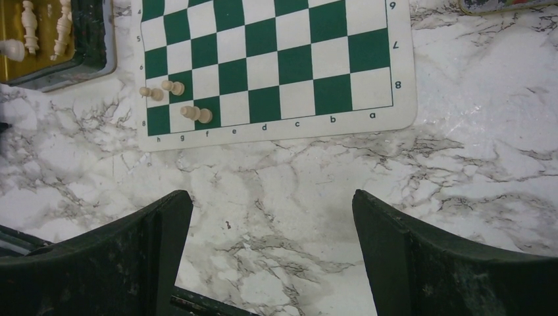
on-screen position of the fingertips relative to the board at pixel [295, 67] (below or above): below
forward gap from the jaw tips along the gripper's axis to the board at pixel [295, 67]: 18 centimeters
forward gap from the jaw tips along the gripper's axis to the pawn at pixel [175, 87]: 21 centimeters
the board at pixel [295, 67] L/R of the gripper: right
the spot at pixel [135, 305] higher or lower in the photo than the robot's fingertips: lower
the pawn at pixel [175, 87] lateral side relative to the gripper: left
